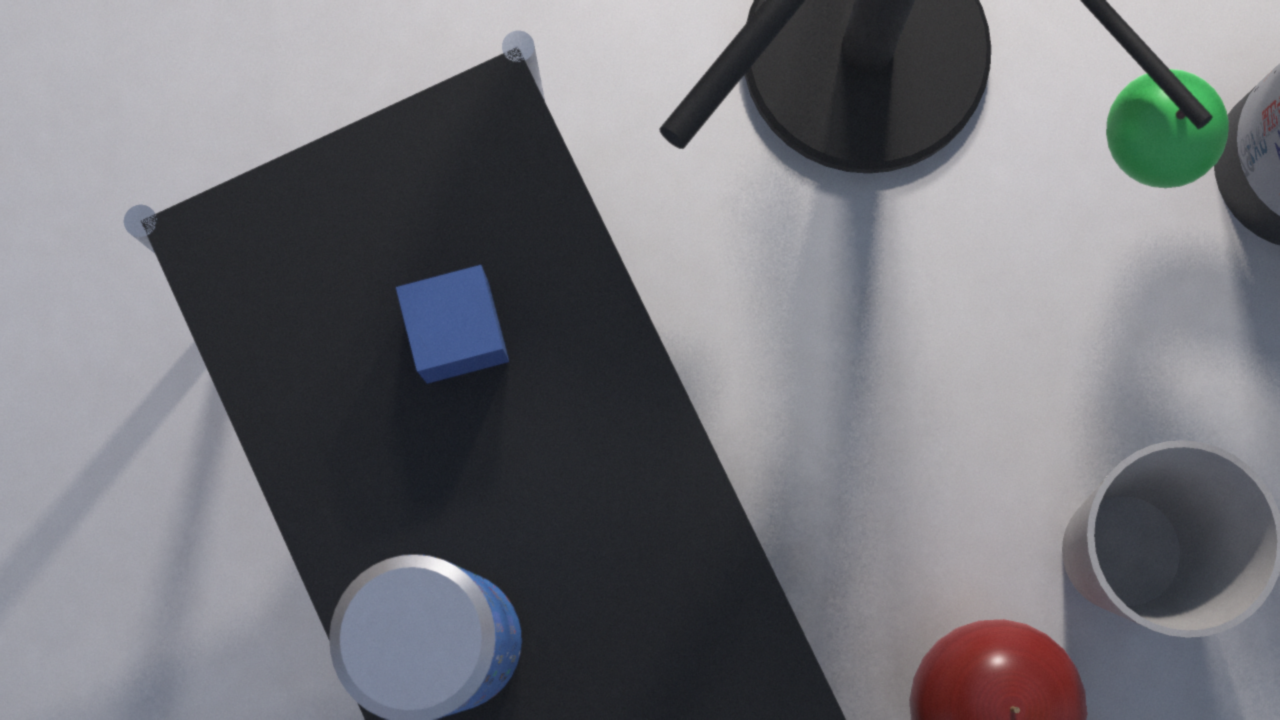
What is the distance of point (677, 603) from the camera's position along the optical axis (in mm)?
746

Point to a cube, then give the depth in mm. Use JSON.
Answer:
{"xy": [452, 324], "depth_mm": 729}

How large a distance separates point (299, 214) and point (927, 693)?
13.96 inches

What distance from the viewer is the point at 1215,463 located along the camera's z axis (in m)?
0.846

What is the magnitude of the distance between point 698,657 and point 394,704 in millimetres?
167

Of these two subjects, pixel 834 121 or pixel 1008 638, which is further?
pixel 834 121

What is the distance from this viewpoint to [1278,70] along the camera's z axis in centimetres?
88.5

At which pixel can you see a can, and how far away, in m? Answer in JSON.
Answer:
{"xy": [423, 639], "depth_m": 0.611}

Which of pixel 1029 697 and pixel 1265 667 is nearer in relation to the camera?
pixel 1029 697

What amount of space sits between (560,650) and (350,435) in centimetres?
11.8

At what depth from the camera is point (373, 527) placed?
751 millimetres

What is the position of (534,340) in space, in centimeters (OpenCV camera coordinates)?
(-4.2, -0.8, 76.1)

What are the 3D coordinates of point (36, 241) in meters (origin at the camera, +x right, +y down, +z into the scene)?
(-0.302, -0.059, 0.965)

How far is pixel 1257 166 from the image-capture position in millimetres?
908

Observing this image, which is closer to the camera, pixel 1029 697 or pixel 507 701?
pixel 507 701

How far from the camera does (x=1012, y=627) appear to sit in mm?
881

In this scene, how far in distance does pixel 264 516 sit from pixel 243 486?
0.018 metres

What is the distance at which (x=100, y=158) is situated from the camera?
0.971 metres

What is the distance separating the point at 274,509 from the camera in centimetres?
75.2
